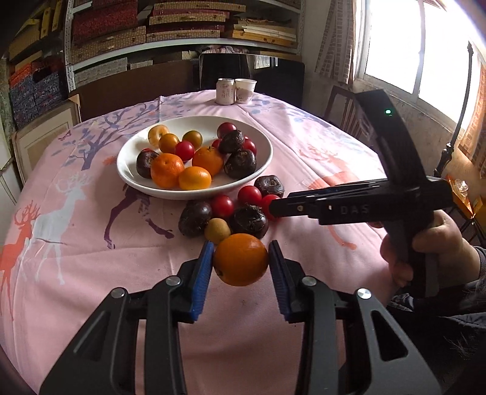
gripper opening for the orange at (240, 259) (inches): 1.4
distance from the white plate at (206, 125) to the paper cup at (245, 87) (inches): 11.3
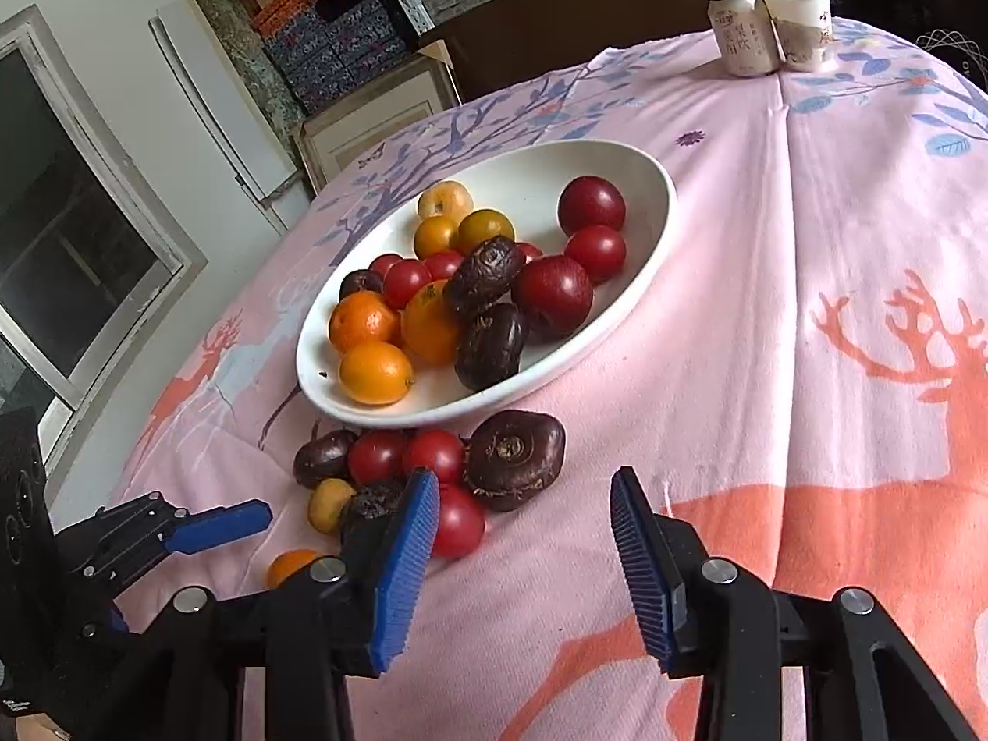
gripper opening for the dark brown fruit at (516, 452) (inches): 1.5
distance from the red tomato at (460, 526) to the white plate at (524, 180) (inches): 10.9
